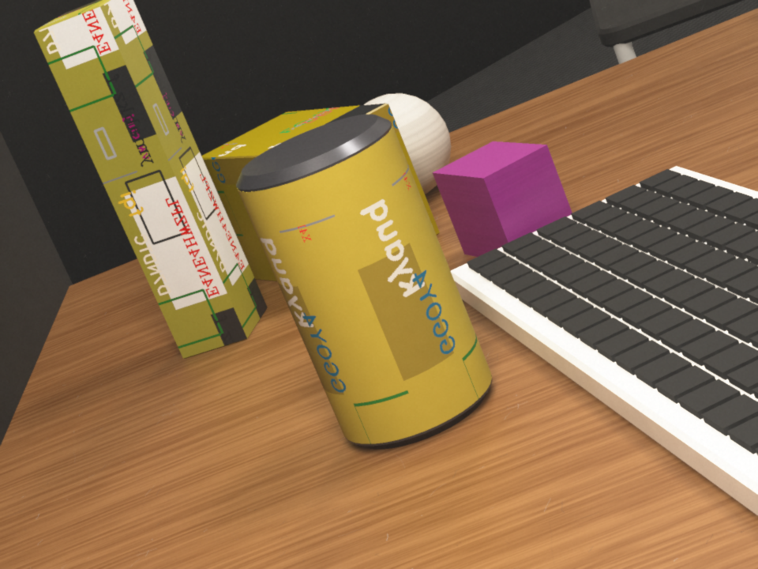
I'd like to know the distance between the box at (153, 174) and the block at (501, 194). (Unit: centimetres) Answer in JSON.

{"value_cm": 18.2}

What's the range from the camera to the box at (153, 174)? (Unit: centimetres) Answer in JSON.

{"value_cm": 83.3}

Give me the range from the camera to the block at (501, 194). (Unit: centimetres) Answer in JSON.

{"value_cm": 79.2}

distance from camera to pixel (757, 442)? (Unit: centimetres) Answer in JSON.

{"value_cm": 49.2}

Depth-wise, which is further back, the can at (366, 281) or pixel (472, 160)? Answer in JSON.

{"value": "pixel (472, 160)"}

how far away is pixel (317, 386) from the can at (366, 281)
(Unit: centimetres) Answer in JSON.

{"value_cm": 14.2}

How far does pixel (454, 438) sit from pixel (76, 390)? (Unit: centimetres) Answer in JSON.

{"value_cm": 33.2}

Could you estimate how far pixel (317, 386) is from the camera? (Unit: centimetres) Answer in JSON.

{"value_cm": 74.6}

